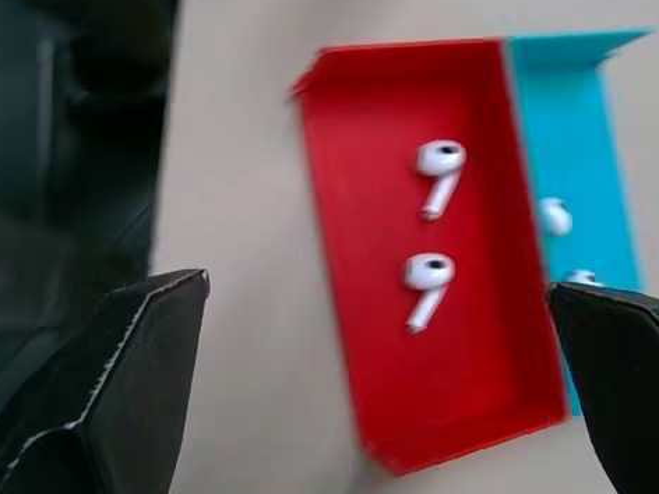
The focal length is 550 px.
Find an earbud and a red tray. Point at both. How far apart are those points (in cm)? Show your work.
Earbud: at (427, 272), depth ≈ 21.1 cm
Red tray: at (462, 385), depth ≈ 22.0 cm
Difference across the image ≈ 4.8 cm
Depth difference = 22.0 - 21.1 = 0.9 cm
Distance = sqrt(difference across the image^2 + depth difference^2) = sqrt(4.8^2 + 0.9^2) = 4.9 cm
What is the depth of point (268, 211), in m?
0.206
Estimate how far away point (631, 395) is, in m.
0.077
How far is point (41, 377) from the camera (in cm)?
6.1
